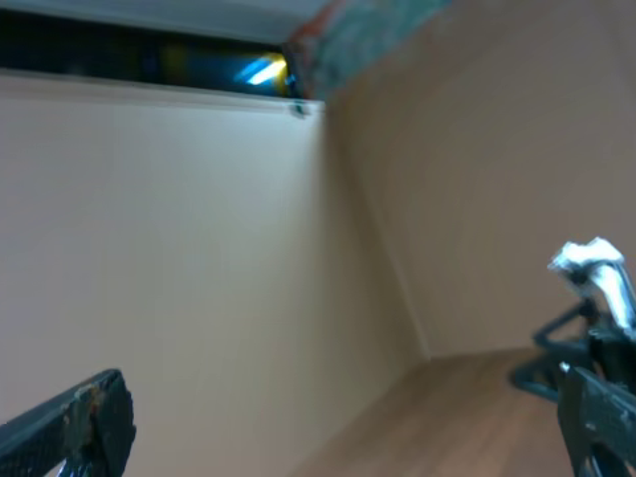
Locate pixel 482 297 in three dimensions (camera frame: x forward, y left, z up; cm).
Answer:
(98.2, -38.7, -13.8)

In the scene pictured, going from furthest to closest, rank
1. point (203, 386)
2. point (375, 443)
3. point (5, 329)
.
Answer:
point (375, 443), point (203, 386), point (5, 329)

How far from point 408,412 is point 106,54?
5.183 ft

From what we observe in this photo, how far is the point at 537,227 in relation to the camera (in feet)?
2.818

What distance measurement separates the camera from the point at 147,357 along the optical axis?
673mm

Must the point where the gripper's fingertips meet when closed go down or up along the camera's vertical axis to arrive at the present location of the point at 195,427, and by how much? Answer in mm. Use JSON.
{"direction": "down", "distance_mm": 266}

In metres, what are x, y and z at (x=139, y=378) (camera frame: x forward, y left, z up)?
(0.658, 0.264, -0.209)

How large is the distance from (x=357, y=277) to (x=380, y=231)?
0.150m

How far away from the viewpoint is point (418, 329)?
3.677ft

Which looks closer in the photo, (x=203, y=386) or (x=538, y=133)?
(x=203, y=386)

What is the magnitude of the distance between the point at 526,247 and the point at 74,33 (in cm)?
161.6

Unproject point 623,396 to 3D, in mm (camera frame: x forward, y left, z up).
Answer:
(74, -56, -29)

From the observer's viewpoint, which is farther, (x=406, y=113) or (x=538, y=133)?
(x=406, y=113)

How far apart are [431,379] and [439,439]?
28.1cm

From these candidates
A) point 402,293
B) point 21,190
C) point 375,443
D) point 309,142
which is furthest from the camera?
point 402,293

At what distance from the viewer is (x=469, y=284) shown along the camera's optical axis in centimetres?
99.3

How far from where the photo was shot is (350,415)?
923 millimetres

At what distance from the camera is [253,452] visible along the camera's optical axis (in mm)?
751

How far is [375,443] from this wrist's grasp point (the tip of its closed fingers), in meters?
0.771

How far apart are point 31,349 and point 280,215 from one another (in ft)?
1.611

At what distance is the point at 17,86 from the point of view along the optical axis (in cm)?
65.1

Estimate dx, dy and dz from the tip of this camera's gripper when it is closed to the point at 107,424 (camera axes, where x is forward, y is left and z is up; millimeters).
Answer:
(-6, 48, -4)

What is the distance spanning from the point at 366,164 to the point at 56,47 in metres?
1.168

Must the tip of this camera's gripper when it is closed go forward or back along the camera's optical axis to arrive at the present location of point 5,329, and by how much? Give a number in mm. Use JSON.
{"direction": "forward", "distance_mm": 475}

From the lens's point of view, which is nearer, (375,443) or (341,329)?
(375,443)

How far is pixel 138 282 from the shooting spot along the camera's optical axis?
0.692 meters

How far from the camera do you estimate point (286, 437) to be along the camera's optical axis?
2.630ft
